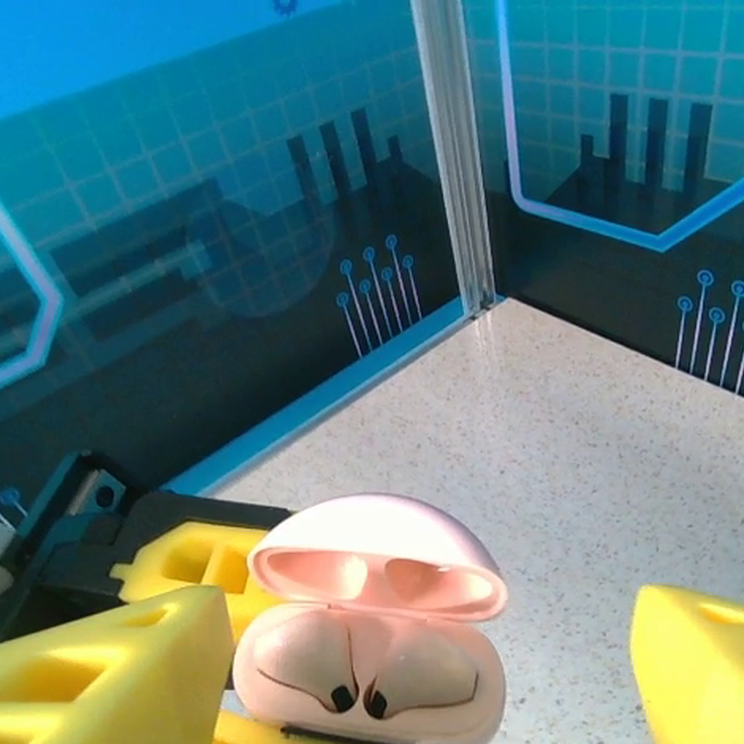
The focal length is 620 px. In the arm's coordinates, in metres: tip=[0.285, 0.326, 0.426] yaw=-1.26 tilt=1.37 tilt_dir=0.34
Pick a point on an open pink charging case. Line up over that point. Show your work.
Open pink charging case: at (434, 705)
Spot straight below the gripper: (445, 667)
Offset right in the picture ≈ -0.002 m
Offset up in the picture ≈ -0.004 m
Picture right, in the arm's axes = (cos(yaw), sin(yaw)) = (cos(-1.26), sin(-1.26)) = (0.306, -0.952)
Picture up, in the arm's axes = (-sin(yaw), cos(yaw)) = (0.952, 0.306)
Move = offset right × picture right + offset up × picture up = -0.002 × (0.306, -0.952) + (-0.004) × (0.952, 0.306) = (-0.004, 0.001) m
Goal = tip + move = (0.285, 0.326) + (-0.004, 0.001) = (0.281, 0.327) m
Distance to move = √((-0.004)² + 0.001²) = 0.004 m
Lined up before the move (within 0.02 m)? 0.004 < 0.02, so yes
